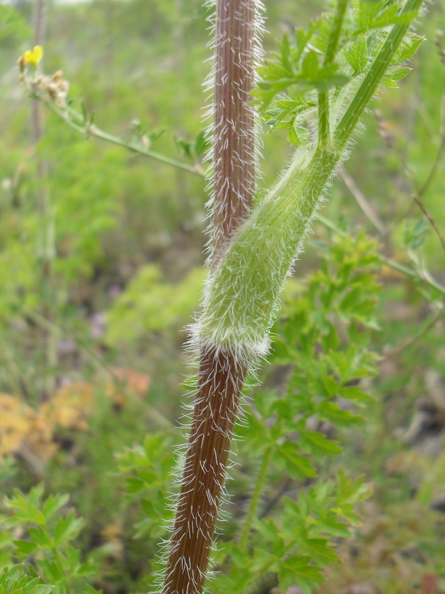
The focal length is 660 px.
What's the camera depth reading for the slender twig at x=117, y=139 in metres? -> 0.189 m
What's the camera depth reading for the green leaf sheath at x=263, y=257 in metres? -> 0.127 m
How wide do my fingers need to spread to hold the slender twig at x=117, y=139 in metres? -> 0.002 m
